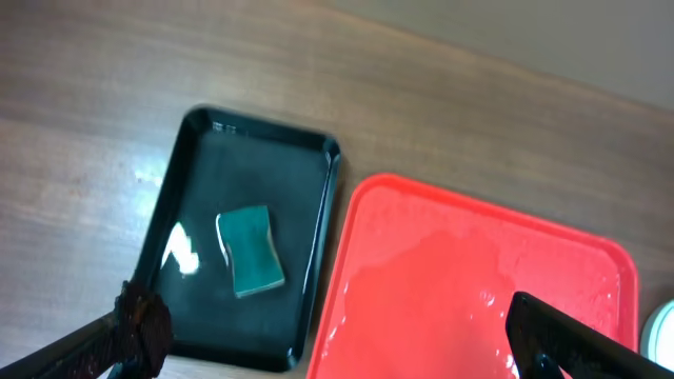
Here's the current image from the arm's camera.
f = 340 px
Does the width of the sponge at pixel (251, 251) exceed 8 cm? no
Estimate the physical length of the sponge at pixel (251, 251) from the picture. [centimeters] It's 9.4 cm long.
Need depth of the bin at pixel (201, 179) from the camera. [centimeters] It's about 41.0 cm away.
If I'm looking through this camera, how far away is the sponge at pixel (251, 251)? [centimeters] Depth: 37.0 cm.
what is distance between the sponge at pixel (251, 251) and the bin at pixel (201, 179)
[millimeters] The distance is about 113 mm.
